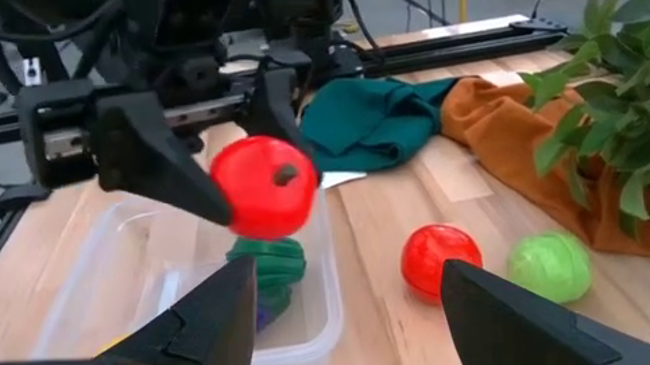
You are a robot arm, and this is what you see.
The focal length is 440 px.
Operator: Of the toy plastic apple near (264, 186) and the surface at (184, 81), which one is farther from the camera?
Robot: The surface at (184, 81) is farther.
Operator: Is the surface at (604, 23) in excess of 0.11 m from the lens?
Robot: Yes.
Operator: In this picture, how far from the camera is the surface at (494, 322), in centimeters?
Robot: Around 8.5 cm.
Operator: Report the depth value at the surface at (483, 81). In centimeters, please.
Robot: It's roughly 50.0 cm from the lens.
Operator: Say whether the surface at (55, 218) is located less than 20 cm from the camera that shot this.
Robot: No.
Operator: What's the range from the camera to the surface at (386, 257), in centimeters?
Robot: Approximately 34.9 cm.
